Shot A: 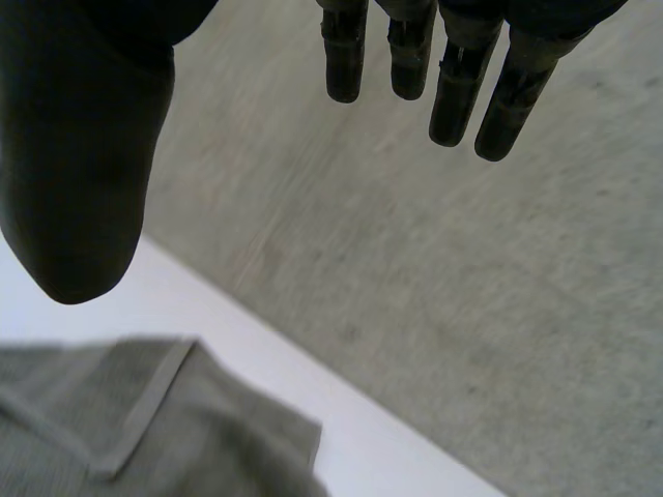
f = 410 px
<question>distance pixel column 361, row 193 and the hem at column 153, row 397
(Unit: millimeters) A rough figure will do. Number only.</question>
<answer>401</answer>
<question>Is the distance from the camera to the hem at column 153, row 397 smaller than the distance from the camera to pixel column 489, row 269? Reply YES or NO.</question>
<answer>YES.</answer>
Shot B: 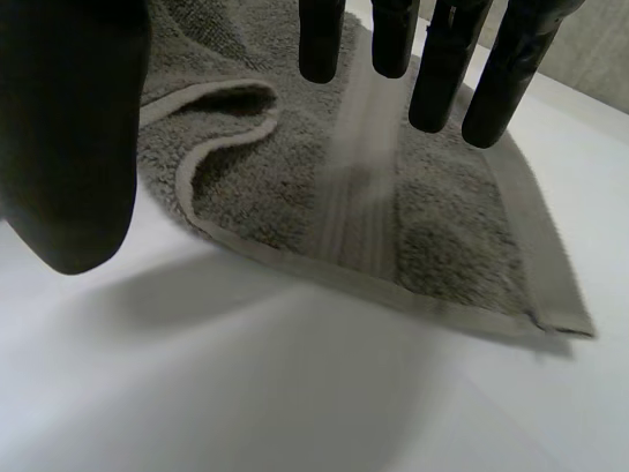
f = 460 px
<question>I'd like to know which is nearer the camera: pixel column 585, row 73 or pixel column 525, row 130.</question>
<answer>pixel column 525, row 130</answer>
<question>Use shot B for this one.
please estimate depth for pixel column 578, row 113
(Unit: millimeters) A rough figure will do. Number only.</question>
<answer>483</answer>
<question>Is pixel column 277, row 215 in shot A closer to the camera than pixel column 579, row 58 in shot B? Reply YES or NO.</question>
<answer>NO.</answer>
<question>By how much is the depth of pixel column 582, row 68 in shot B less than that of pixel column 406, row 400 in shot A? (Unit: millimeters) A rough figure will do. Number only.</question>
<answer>87</answer>
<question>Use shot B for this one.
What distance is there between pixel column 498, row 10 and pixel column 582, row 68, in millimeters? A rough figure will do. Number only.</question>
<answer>135</answer>
